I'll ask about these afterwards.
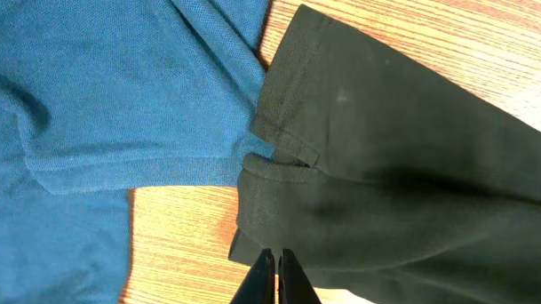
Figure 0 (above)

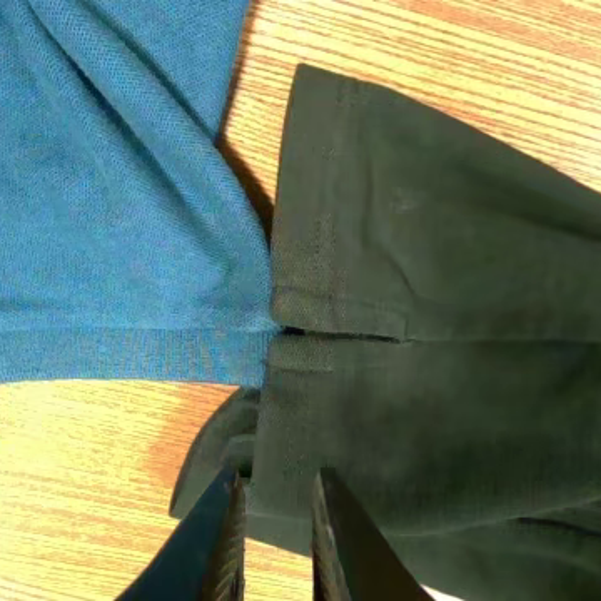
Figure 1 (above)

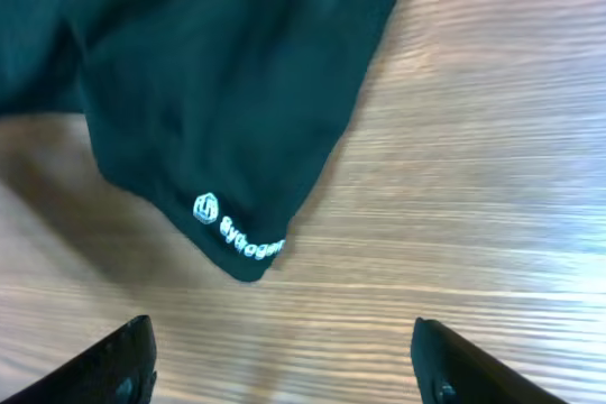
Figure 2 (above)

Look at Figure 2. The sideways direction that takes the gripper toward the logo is left.
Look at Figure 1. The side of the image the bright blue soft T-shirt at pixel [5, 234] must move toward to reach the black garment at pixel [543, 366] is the right.
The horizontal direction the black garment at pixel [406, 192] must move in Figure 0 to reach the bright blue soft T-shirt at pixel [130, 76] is left.
